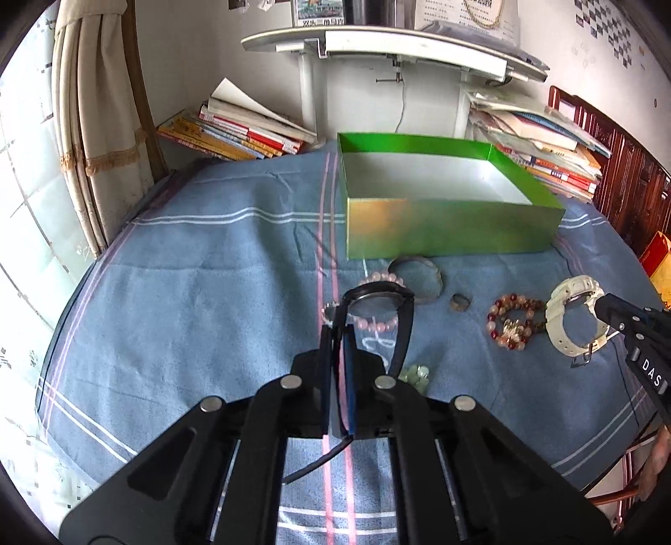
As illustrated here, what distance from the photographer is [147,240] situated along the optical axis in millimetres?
306

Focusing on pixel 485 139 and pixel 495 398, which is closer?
pixel 495 398

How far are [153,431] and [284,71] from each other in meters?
0.65

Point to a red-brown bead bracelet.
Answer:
(511, 323)

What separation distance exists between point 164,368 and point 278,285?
0.14 metres

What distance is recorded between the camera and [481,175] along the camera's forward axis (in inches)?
15.32

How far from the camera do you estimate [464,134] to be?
48.6 cm

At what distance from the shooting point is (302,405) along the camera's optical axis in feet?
0.23

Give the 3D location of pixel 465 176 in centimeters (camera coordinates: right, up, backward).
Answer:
(22.8, 15.8, -39.1)

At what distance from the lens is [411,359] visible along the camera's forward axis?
0.616 feet

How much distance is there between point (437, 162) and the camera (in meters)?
0.38

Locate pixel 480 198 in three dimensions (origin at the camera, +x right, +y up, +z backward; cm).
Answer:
(22.7, 10.6, -34.7)

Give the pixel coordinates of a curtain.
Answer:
(97, 125)

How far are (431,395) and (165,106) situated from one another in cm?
65.7

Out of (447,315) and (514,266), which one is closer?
(447,315)

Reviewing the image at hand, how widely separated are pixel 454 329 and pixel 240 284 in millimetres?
207

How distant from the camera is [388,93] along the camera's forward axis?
495mm

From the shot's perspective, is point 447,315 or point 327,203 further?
point 327,203

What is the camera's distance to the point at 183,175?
1.482ft

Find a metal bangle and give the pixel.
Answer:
[419, 273]

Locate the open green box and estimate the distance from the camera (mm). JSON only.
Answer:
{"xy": [440, 209], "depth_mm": 220}

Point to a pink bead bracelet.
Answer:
(377, 327)

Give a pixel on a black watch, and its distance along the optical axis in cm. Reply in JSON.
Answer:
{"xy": [377, 293], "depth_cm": 12.6}
